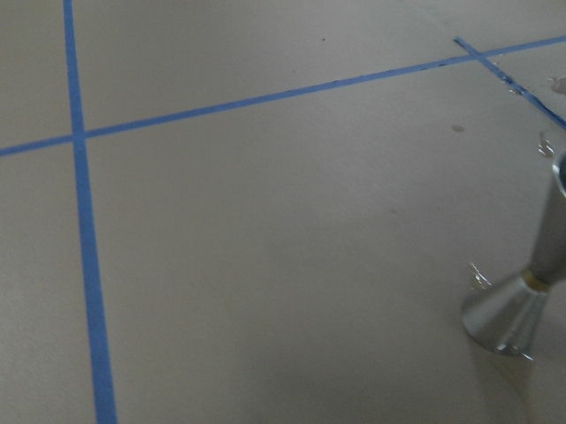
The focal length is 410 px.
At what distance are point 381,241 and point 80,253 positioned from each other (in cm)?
20.2

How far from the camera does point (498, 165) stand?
1.088ft

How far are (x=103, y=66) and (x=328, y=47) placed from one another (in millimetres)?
234

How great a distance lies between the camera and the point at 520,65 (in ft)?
1.397

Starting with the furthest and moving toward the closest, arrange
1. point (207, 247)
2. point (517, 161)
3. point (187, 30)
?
point (187, 30)
point (517, 161)
point (207, 247)

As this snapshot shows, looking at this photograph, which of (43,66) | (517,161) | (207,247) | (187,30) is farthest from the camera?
(187,30)

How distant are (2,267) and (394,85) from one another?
1.175 feet

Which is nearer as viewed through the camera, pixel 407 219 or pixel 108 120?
pixel 407 219

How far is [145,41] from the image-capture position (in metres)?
0.447

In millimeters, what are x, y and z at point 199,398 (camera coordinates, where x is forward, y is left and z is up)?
(217, 44, -98)

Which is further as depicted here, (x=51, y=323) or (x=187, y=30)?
(x=187, y=30)

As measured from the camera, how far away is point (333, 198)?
0.307 m

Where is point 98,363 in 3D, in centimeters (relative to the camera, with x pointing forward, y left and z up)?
(22.8, 10.3, -8.3)

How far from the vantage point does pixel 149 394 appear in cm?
21.8

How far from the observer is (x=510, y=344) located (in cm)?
23.1

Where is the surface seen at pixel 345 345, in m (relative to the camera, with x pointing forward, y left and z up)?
(0.236, -0.036, -0.076)

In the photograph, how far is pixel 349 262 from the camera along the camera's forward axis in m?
0.272

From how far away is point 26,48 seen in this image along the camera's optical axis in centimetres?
43.6

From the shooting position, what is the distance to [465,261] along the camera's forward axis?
273mm

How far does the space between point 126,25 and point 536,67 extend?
0.448m

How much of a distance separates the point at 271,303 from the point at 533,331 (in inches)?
5.86

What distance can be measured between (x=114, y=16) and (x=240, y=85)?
209 mm

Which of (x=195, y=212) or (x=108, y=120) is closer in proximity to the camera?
(x=195, y=212)
